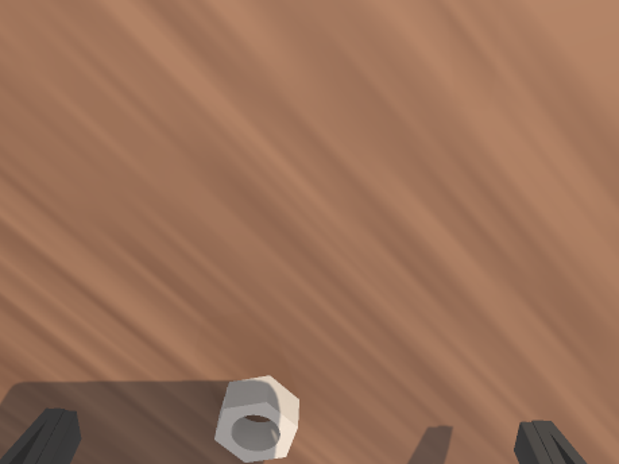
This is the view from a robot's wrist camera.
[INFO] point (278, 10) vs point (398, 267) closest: point (278, 10)
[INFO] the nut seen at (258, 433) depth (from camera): 0.13m
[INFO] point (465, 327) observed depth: 0.12m
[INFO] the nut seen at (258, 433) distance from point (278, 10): 0.09m
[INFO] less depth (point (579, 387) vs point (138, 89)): point (138, 89)
